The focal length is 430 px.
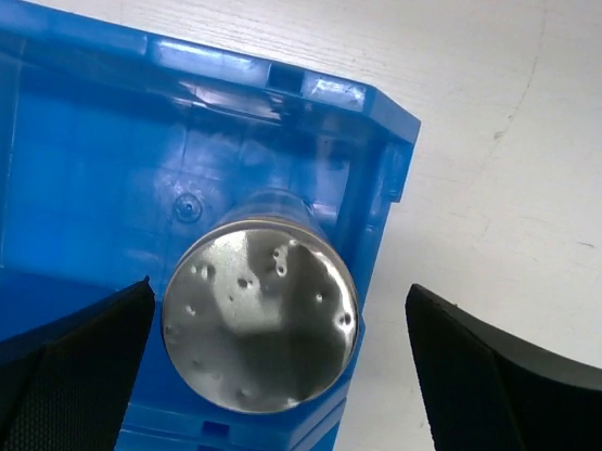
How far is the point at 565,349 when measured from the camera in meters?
0.294

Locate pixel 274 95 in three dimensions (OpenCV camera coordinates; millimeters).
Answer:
(-10, -48, 159)

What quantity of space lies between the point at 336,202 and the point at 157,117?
120 millimetres

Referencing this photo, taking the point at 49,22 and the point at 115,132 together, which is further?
the point at 115,132

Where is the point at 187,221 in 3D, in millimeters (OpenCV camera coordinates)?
(-71, -2, 266)

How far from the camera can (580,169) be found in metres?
0.274

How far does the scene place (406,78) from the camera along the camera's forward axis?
0.261 m

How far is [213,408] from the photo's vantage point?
17.6cm

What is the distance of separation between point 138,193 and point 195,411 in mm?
144

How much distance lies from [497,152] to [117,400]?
25.2 centimetres

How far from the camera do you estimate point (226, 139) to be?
259 millimetres

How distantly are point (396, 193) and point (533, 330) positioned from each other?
16.2 cm

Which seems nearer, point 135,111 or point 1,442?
point 1,442

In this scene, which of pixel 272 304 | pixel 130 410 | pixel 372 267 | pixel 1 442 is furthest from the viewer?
pixel 372 267

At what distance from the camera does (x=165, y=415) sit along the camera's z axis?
0.554 feet

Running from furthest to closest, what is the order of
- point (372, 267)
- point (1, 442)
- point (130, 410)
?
1. point (372, 267)
2. point (130, 410)
3. point (1, 442)

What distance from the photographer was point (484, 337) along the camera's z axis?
0.096 m

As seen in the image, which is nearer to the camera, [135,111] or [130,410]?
[130,410]

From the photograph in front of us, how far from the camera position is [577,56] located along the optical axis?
263mm

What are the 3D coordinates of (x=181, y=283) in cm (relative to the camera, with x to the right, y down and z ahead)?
(-3.3, 1.6, 11.8)

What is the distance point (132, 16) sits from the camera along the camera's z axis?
0.249m

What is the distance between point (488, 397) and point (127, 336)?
0.325ft

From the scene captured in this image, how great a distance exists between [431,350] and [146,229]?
7.88 inches
